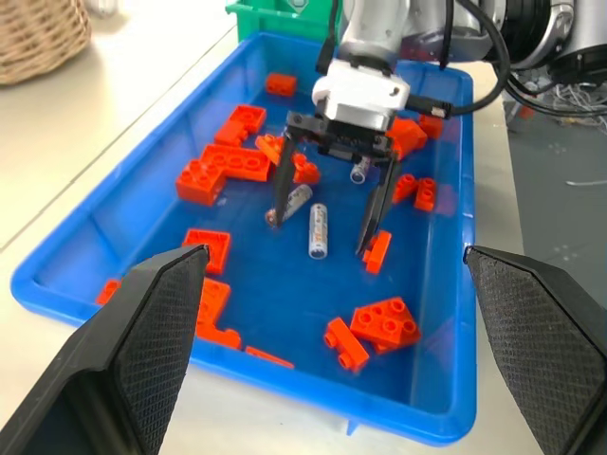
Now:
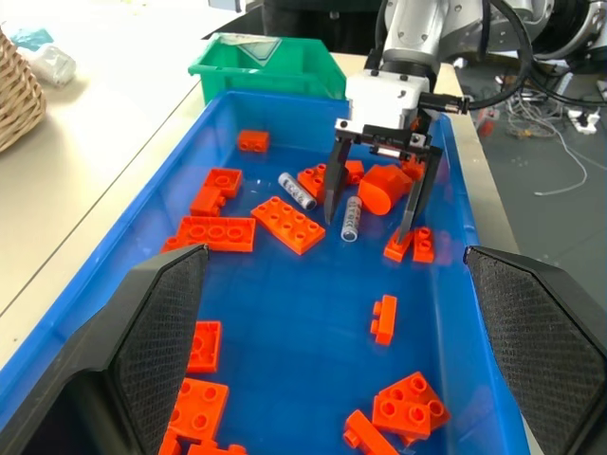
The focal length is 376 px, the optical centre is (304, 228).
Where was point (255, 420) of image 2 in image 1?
[250, 316]
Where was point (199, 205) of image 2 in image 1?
[223, 135]
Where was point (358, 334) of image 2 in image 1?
[350, 260]
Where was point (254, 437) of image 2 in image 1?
[248, 329]
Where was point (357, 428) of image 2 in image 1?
[336, 332]
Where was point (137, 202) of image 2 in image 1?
[167, 120]
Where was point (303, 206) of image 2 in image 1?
hidden
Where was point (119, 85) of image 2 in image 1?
[159, 21]
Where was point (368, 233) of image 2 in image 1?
[376, 178]
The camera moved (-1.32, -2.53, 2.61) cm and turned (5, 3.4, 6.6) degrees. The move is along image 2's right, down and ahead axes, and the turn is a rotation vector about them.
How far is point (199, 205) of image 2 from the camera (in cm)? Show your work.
Match in image 1: (223, 135)
Lens distortion: small
Without the rotation = (223, 135) rotated by (-5, -3.4, -6.6) degrees = (193, 179)
Parallax in y = 179 - 205 = -26 px
Pixels from centre = 179 - 228 = -49 px
Depth = (focal length * move down - pixels from centre * move ahead) / parallax = (376 * (-2.53) - (-49) * 2.61) / (-26) = (-951.28 - (-127.89)) / (-26) = -823.39 / (-26) = 31.7 cm
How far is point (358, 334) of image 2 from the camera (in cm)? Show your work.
Match in image 1: (350, 260)
Lens distortion: small
Without the rotation = (350, 260) rotated by (-5, -3.4, -6.6) degrees = (333, 289)
Parallax in y = 289 - 334 = -45 px
Pixels from centre = 289 - 228 = 61 px
Depth = (focal length * move down - pixels from centre * move ahead) / parallax = (376 * (-2.53) - 61 * 2.61) / (-45) = (-951.28 - 159.21) / (-45) = -1110.49 / (-45) = 24.7 cm
